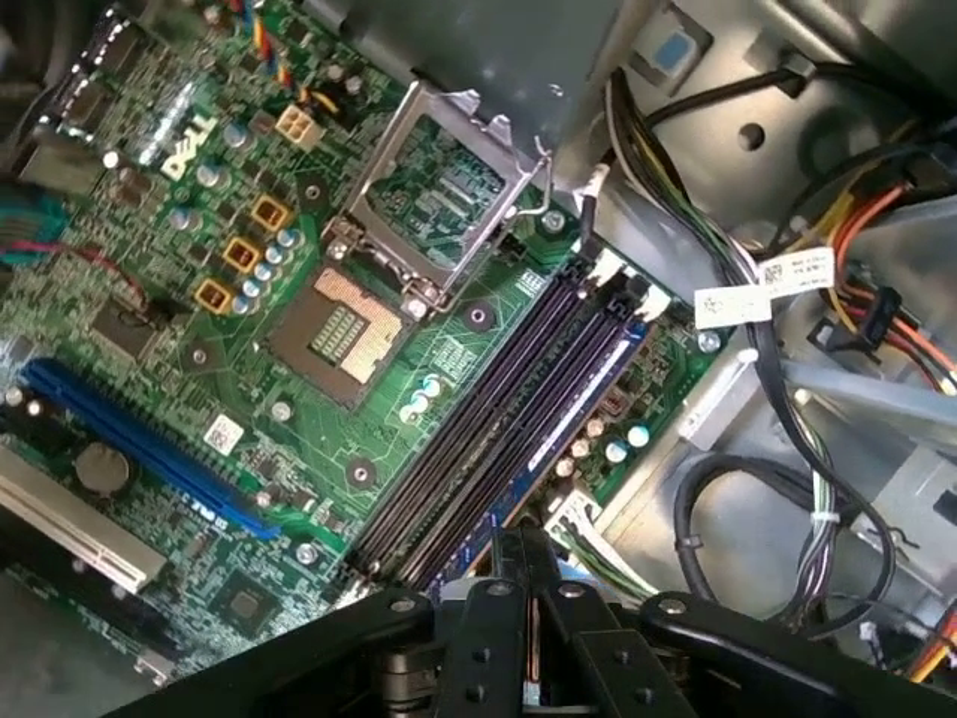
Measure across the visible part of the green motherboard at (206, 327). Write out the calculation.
Real span: about 19.9 cm
Endpoints: (88, 503), (380, 72)
Span in the image = sqrt((380 - 88)^2 + (503 - 72)^2) = 521 px
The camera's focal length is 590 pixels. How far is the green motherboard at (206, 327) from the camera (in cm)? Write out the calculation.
Distance from the camera = focal length * real span / span in the image = 590 * 19.9 / 521 = 22.5 cm
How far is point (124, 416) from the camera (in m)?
0.22
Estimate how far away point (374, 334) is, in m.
0.22
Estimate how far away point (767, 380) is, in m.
0.19
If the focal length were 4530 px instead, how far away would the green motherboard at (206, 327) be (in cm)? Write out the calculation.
Distance from the camera = focal length * real span / span in the image = 4530 * 19.9 / 521 = 173.0 cm
